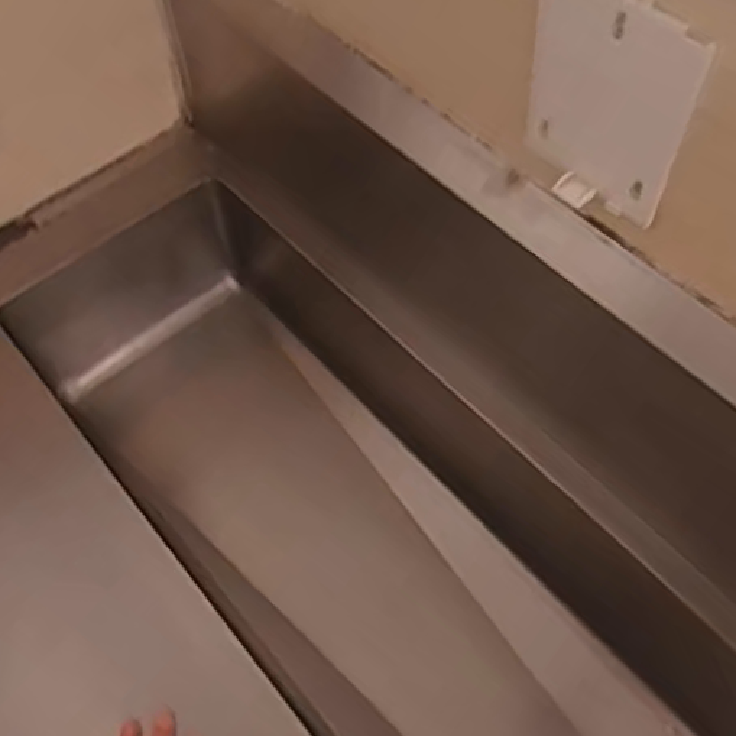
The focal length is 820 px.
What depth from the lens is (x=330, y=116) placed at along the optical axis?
942 mm

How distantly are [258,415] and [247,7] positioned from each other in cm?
56.7

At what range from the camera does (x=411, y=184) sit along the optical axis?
90.1 centimetres

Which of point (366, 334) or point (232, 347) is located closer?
point (366, 334)

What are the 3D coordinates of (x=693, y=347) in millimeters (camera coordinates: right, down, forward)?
(223, -14, 562)

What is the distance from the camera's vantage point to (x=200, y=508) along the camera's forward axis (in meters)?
1.186

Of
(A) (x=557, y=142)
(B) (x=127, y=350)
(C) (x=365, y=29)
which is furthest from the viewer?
(B) (x=127, y=350)

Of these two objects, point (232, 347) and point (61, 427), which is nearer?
point (61, 427)

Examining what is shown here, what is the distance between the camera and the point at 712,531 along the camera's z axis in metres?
0.746

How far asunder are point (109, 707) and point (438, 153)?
0.526 m

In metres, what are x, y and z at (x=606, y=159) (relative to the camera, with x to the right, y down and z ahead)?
(0.157, -0.137, 0.538)

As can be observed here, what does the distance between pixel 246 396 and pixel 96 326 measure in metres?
0.252

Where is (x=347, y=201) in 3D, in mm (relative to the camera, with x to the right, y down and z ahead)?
(-24, -200, 979)

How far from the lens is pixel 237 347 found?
1.166 metres

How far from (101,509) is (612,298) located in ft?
1.654

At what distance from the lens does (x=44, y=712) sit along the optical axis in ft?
2.223

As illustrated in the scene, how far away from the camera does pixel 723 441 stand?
28.80 inches

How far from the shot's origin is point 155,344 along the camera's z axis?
1.095m

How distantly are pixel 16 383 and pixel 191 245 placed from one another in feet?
0.906

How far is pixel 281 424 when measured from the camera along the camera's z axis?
118.3 cm

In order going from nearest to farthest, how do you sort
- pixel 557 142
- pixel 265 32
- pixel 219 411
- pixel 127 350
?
pixel 557 142 → pixel 265 32 → pixel 127 350 → pixel 219 411

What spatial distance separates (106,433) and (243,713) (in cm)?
53.8

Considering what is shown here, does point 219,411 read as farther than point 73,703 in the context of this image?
Yes
